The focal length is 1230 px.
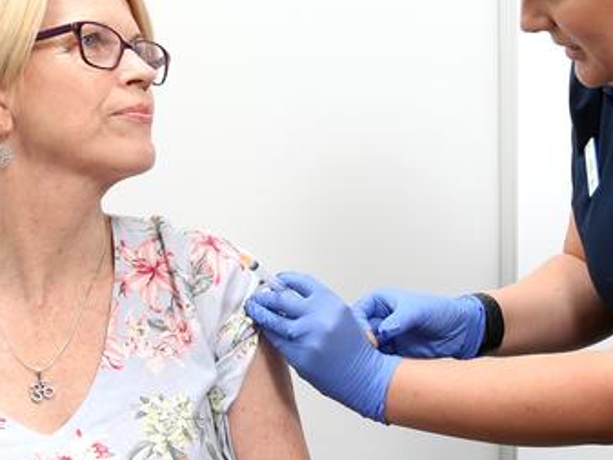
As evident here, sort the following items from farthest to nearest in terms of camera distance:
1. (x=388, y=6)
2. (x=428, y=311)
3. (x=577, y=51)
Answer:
(x=388, y=6), (x=428, y=311), (x=577, y=51)

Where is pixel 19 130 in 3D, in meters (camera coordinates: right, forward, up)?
(-0.33, 1.45, 0.12)

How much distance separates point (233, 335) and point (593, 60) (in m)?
0.54

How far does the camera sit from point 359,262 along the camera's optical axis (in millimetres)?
2023

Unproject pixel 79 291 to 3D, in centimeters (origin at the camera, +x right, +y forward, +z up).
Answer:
(-27, 150, -7)

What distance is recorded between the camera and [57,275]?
4.90ft

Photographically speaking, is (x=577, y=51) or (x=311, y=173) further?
(x=311, y=173)

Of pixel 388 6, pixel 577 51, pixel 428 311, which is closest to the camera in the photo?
pixel 577 51

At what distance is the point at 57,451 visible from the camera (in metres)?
1.36

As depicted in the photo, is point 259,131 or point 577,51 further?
point 259,131

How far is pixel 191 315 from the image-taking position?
151 centimetres

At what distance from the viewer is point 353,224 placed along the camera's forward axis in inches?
79.0

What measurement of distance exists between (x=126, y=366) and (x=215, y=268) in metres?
0.17

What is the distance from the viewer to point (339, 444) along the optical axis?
202 cm

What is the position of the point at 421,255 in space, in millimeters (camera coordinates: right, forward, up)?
(195, 2100, -44)

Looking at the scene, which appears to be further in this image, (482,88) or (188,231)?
(482,88)

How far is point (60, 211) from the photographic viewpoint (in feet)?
4.82

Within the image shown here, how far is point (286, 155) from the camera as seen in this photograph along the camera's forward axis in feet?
6.24

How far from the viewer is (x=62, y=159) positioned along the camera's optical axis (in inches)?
56.7

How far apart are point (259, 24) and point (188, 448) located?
0.71 meters

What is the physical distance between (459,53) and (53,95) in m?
0.89

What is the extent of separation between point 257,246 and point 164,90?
0.91 feet

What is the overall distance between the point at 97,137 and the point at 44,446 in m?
0.35
